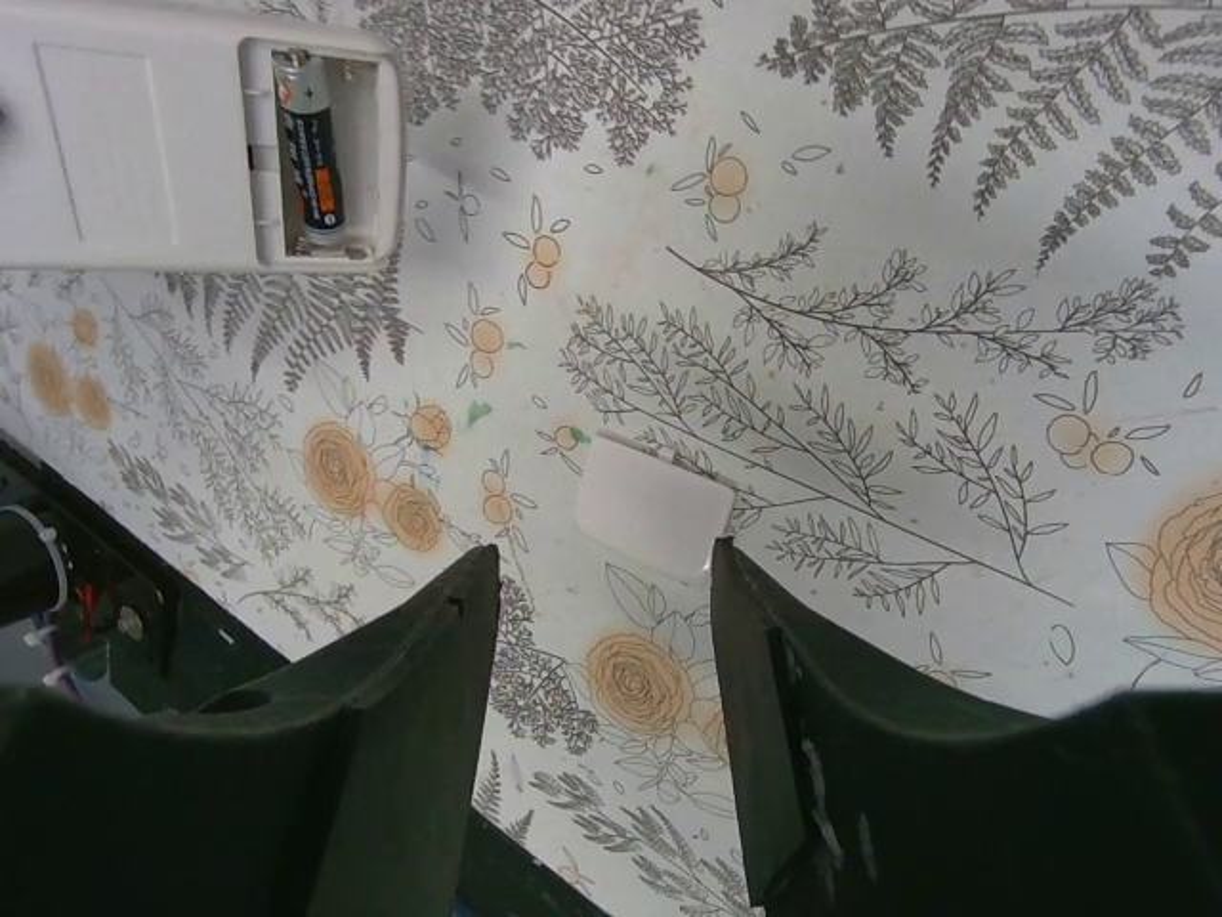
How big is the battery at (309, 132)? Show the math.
Actual span ≈ 4.3 cm
Edge pixels: (296, 51), (328, 245)
Span in the image = sqrt((328 - 296)^2 + (245 - 51)^2) = 197 px
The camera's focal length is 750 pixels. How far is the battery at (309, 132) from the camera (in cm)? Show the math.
Distance from the camera = focal length * actual span / span in the image = 750 * 4.3 / 197 = 16.4 cm
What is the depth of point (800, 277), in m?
0.195
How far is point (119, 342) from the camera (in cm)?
35.4
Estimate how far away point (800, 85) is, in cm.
18.2
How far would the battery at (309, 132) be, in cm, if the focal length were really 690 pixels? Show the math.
Distance from the camera = focal length * actual span / span in the image = 690 * 4.3 / 197 = 15.1 cm
